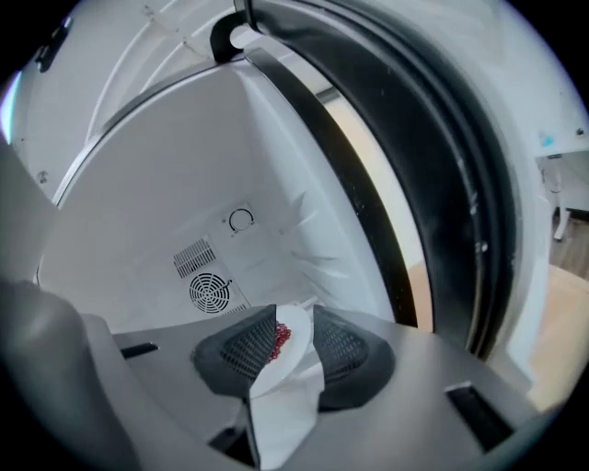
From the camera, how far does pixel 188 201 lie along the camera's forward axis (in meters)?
0.170

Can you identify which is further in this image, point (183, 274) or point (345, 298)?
point (183, 274)

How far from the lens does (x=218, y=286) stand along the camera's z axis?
23.2cm

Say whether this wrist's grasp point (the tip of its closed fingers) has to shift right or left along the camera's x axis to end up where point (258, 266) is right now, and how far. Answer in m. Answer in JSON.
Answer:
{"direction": "left", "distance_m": 0.060}

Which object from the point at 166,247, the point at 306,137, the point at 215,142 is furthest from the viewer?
the point at 166,247

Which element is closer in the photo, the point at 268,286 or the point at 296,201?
the point at 296,201

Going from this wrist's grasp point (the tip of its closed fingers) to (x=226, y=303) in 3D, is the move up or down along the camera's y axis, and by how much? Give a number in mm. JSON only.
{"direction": "down", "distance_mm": 70}

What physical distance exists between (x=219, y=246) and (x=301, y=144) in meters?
0.241

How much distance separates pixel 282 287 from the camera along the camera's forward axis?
258 mm

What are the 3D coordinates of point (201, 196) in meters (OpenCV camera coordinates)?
(-0.137, -0.062, 0.179)

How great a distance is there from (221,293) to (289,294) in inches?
5.10

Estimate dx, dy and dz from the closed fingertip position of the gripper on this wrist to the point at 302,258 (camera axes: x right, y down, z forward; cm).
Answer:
(1.7, -2.8, 6.1)

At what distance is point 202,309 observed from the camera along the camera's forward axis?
227 millimetres

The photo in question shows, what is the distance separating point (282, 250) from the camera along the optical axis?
252mm

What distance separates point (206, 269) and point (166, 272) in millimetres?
96

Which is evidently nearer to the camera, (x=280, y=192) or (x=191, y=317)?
(x=280, y=192)

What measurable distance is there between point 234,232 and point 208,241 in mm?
54

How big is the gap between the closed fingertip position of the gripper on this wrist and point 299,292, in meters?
0.164

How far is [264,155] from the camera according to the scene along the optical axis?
0.091 meters

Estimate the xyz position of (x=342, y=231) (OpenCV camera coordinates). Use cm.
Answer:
(2.3, -0.3, 6.3)

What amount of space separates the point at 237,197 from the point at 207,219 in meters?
0.073

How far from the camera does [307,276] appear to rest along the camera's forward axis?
198mm

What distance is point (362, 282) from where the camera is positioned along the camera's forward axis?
6.7 centimetres

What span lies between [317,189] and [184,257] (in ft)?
0.939

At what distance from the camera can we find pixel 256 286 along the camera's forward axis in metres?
0.252

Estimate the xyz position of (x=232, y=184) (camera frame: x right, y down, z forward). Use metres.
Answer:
(-0.093, -0.082, 0.194)

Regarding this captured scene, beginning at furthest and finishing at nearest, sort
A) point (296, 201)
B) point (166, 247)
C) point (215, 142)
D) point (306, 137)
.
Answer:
point (166, 247) → point (215, 142) → point (296, 201) → point (306, 137)
